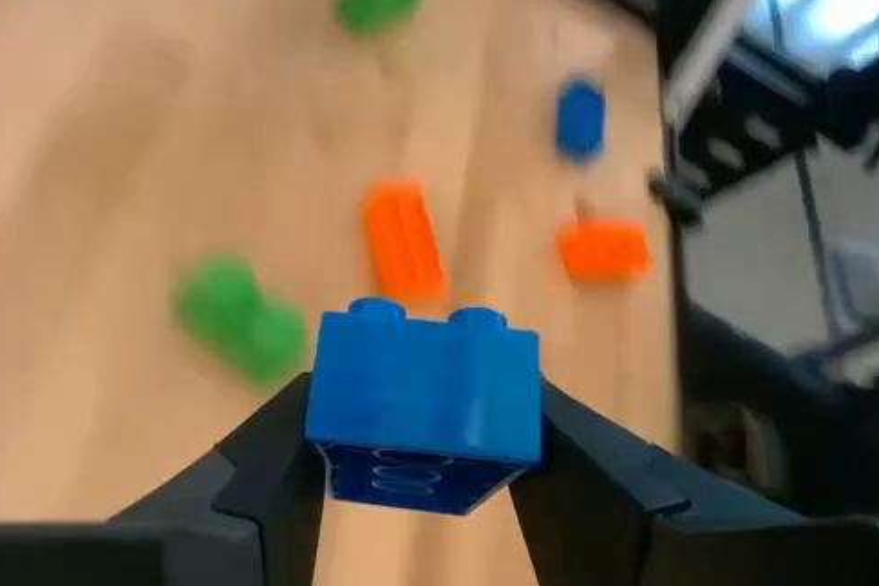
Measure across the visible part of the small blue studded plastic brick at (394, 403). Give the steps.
Physical span ~ 3.1 cm
Edges: (310, 395), (542, 418)
Apparent span = sqrt((542 - 310)**2 + (418 - 395)**2) = 233 px
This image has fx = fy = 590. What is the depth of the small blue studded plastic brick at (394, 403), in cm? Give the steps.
Distance = focal length * physical span / apparent span = 590 * 3.1 / 233 = 7.8 cm
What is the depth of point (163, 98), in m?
0.321
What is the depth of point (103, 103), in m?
0.306
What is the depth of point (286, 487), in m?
0.067
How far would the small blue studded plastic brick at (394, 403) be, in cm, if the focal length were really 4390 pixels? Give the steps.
Distance = focal length * physical span / apparent span = 4390 * 3.1 / 233 = 58.4 cm
